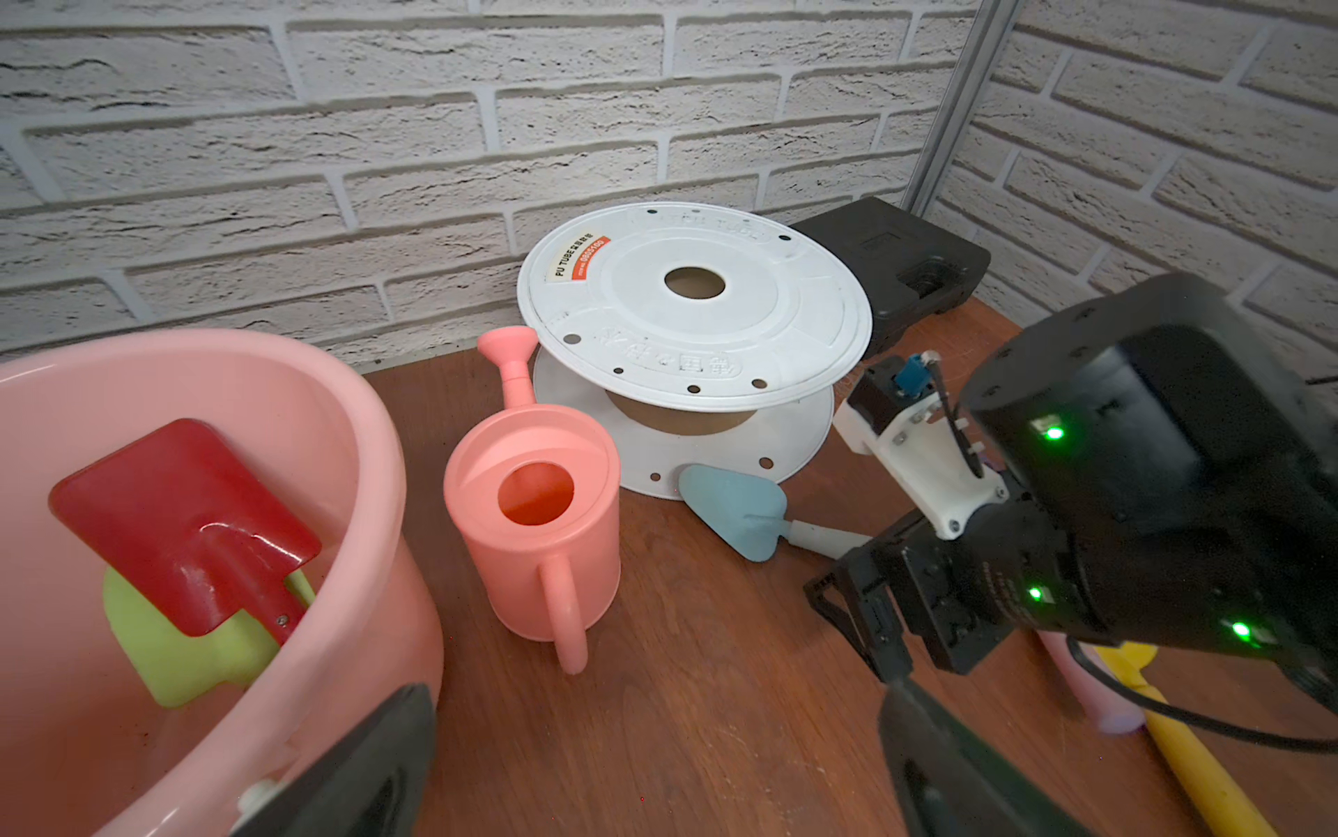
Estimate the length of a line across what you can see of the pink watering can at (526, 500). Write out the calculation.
True size ≈ 8.8 cm
Endpoints: (445, 500), (617, 500)
Size in the image = 617 - 445 = 172 px
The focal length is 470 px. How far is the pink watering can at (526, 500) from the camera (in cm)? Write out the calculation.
Distance = focal length · true size / size in the image = 470 · 8.8 / 172 = 24.0 cm
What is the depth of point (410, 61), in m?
0.359
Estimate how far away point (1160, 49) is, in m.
0.453
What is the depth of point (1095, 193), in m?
0.522
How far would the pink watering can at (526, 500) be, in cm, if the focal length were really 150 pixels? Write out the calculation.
Distance = focal length · true size / size in the image = 150 · 8.8 / 172 = 7.7 cm
